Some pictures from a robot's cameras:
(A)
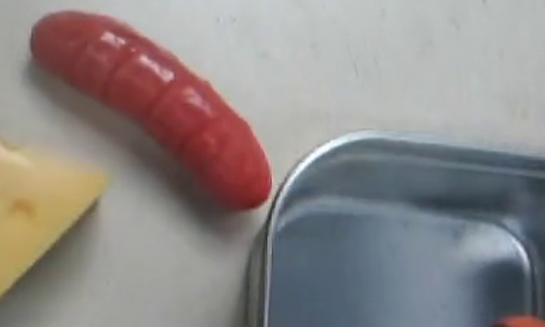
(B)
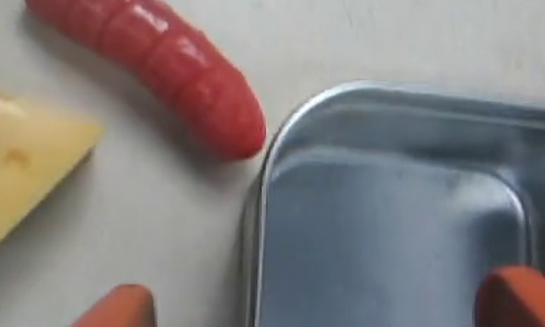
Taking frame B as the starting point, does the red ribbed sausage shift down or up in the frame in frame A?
down
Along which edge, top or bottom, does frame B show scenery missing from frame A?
bottom
